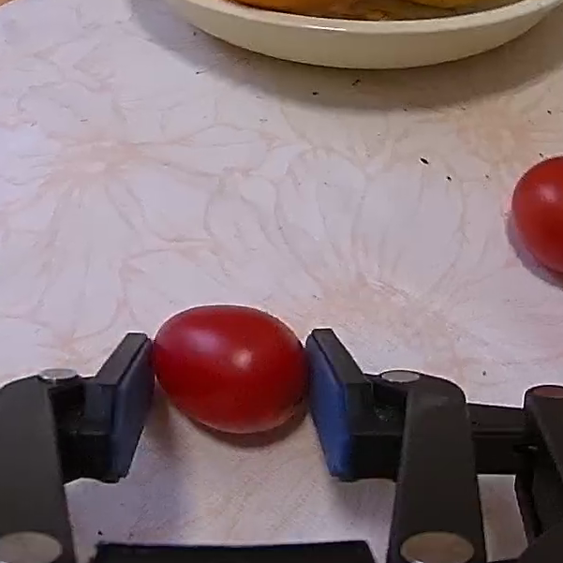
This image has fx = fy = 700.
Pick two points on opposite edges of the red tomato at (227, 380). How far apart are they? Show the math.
Actual size ~ 2.8 cm
Opposite edges: (222, 435), (236, 306)
Apparent size = sqrt((236 - 222)**2 + (435 - 306)**2) = 130 px
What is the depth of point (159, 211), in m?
0.200
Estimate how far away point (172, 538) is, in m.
0.142
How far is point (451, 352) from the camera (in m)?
0.165
